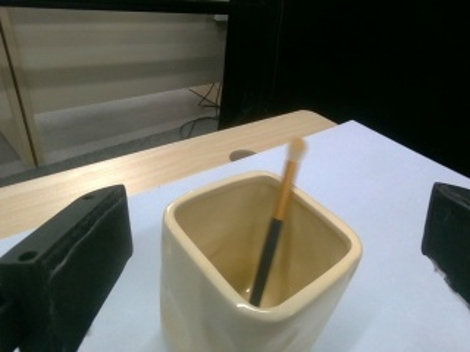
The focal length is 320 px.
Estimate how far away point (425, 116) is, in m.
1.027
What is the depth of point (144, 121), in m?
1.715
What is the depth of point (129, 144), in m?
1.580
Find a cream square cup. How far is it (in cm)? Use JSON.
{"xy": [218, 217], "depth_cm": 19.4}
